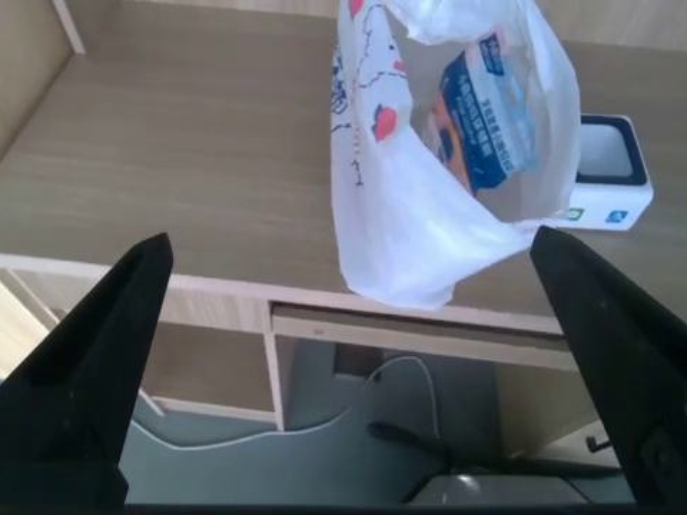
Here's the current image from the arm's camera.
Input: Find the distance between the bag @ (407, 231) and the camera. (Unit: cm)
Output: About 35.5 cm
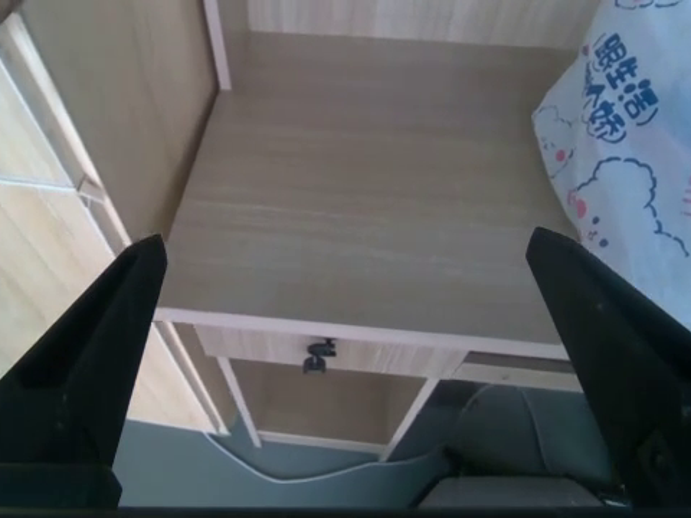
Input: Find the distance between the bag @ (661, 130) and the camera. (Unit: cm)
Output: About 39.2 cm
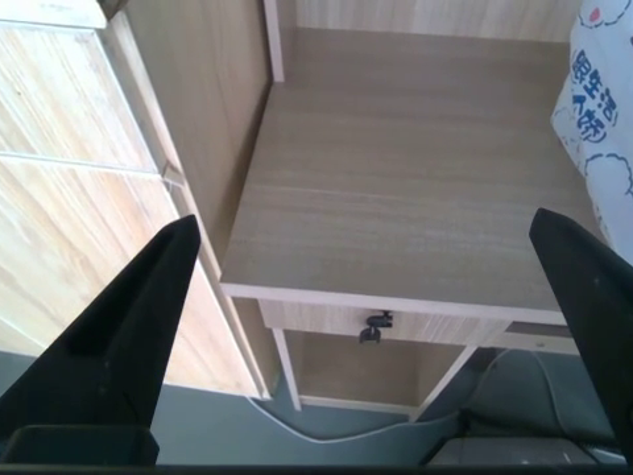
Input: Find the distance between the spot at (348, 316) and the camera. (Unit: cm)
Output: About 49.6 cm
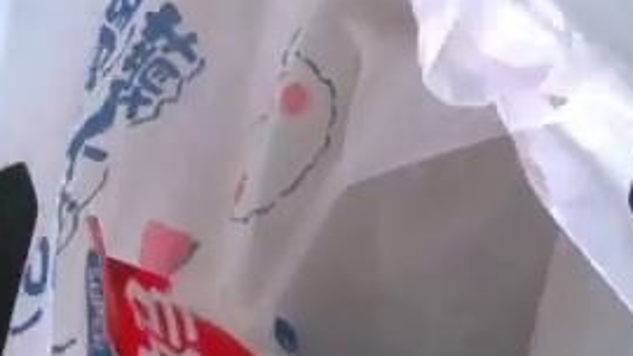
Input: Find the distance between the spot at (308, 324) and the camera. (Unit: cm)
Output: About 30.6 cm
